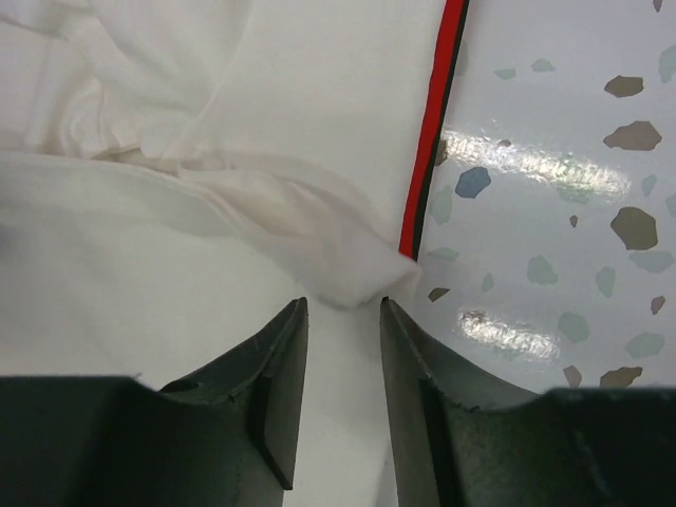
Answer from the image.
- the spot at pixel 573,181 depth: 0.174 m
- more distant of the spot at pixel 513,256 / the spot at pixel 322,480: The spot at pixel 322,480
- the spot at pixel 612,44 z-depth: 0.162 m
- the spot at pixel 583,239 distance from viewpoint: 0.179 m
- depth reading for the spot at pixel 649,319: 0.182 m
